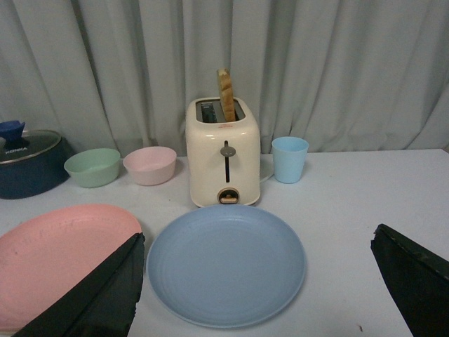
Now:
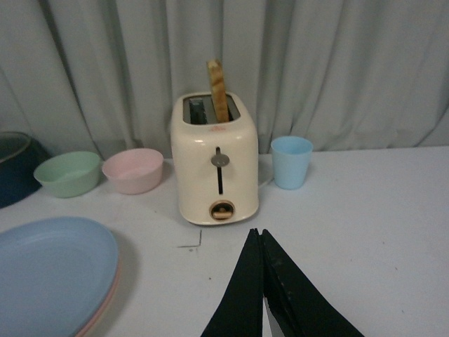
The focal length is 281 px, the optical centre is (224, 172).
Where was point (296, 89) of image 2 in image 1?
[294, 95]
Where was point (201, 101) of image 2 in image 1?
[211, 104]
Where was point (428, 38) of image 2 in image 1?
[410, 53]
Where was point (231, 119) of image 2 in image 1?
[237, 118]
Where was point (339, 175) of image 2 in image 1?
[333, 172]
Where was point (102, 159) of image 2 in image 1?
[121, 156]
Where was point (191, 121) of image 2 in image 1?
[203, 120]
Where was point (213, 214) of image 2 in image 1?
[221, 199]
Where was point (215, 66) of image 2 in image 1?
[224, 74]
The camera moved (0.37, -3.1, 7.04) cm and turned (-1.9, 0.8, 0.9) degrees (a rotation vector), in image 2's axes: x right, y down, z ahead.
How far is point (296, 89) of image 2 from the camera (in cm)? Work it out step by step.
Same point in image 1: (294, 95)
Lens distortion: small
Corrected for the turn = (294, 95) rotated by (1.9, -0.8, -0.9) degrees = (289, 84)
Shift in x = 289 − 296 = -7 px, too small to triangulate
Estimated depth ≈ 55.1 cm
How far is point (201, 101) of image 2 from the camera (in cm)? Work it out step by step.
Same point in image 1: (211, 104)
Lens distortion: small
Corrected for the turn = (211, 104) rotated by (1.9, -0.8, -0.9) degrees = (206, 94)
Shift in y = 94 − 101 = -7 px, too small to triangulate
Estimated depth ≈ 50.3 cm
